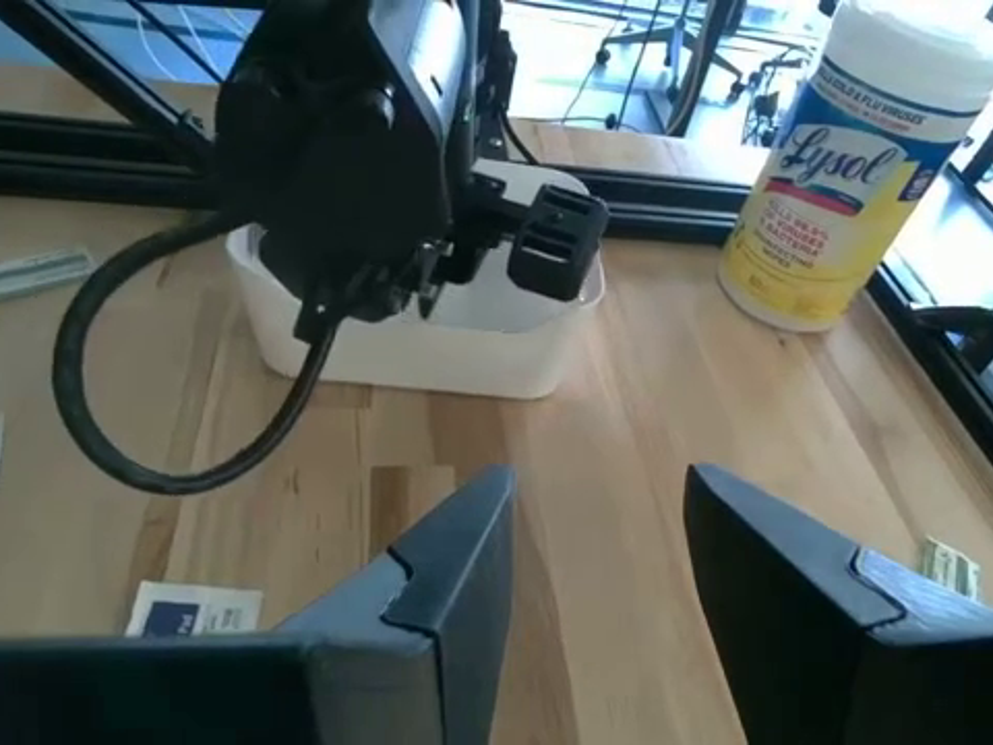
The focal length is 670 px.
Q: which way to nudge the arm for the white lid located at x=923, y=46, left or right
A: right
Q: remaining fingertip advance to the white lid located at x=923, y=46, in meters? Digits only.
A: 0.314
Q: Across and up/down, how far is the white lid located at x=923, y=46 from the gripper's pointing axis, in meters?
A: 0.198 right, then 0.097 up
